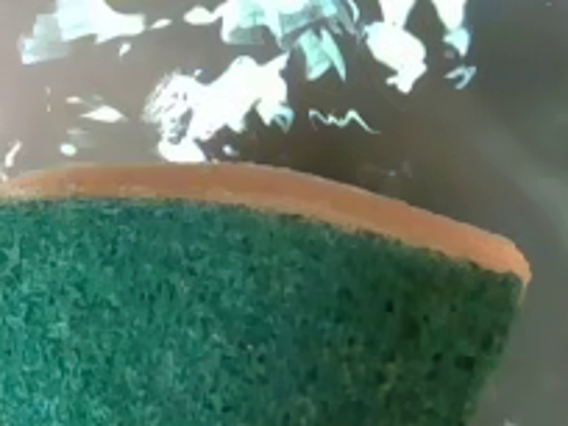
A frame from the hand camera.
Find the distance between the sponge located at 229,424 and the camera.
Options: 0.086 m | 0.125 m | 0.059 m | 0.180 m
0.086 m
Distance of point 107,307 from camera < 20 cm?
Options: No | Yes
Yes
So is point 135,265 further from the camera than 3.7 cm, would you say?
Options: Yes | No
Yes
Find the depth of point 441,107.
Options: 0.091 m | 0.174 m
0.174 m
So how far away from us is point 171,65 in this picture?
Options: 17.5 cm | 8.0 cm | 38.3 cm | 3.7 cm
17.5 cm
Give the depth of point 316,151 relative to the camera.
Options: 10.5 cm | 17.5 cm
17.5 cm
